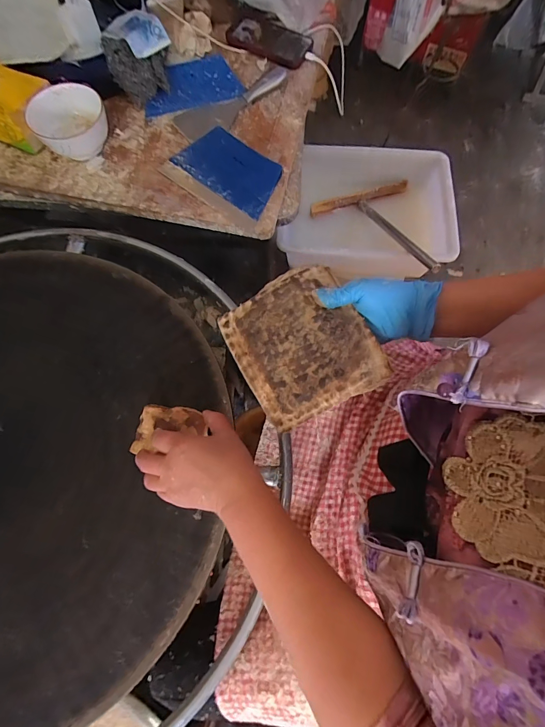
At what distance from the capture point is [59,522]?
1.279 ft

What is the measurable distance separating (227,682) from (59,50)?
0.98 m

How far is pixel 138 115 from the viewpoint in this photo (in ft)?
2.04

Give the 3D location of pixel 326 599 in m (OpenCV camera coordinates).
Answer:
(0.041, 0.179, 0.261)

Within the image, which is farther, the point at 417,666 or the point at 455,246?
the point at 455,246

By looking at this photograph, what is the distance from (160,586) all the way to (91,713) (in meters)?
0.12

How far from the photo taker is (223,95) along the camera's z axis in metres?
0.64

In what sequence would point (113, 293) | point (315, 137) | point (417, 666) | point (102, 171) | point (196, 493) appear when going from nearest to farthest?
point (417, 666) → point (196, 493) → point (113, 293) → point (102, 171) → point (315, 137)

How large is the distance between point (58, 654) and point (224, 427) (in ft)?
0.93

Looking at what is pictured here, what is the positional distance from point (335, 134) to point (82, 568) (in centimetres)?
161.5

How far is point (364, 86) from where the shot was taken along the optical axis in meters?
1.37

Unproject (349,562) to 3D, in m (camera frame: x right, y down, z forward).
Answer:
(0.086, 0.222, 0.385)

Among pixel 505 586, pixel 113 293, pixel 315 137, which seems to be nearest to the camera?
pixel 505 586

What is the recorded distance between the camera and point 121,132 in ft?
1.99

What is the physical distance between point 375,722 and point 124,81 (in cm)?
86.6

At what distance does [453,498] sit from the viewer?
8.81 inches

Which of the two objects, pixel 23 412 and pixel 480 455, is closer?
pixel 480 455

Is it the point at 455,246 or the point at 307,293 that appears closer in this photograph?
the point at 307,293

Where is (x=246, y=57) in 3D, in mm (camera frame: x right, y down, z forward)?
(-50, -599, 674)

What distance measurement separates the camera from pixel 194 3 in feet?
2.25

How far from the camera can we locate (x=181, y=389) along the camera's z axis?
1.430 feet

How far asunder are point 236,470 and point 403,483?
0.496 ft

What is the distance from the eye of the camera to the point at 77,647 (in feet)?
1.16
